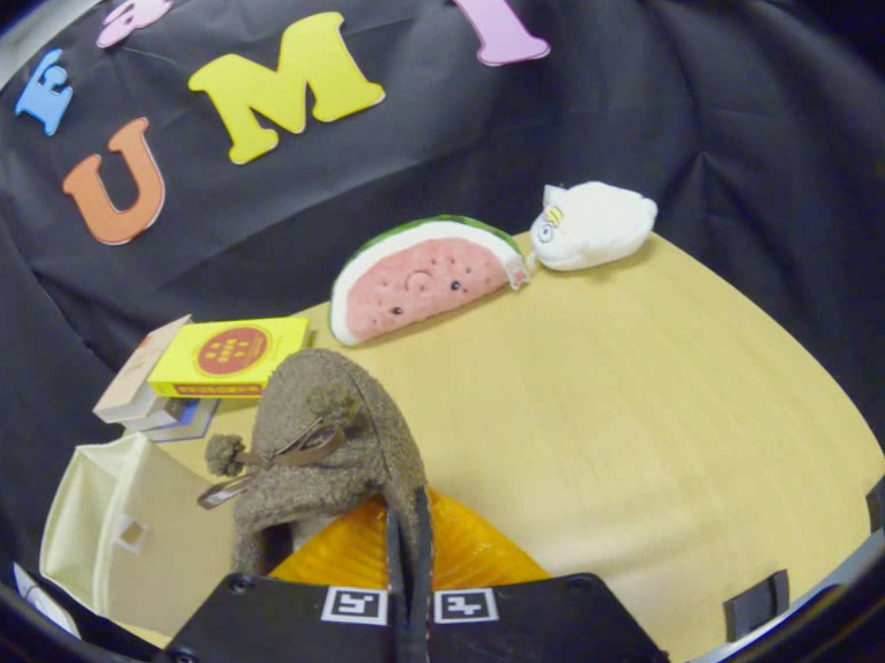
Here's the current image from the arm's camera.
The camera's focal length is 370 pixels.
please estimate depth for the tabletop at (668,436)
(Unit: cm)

28.2 cm

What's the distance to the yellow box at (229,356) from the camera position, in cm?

54.3 cm

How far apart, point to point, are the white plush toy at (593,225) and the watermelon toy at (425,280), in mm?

259 mm

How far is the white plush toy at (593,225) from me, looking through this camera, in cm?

47.4 cm

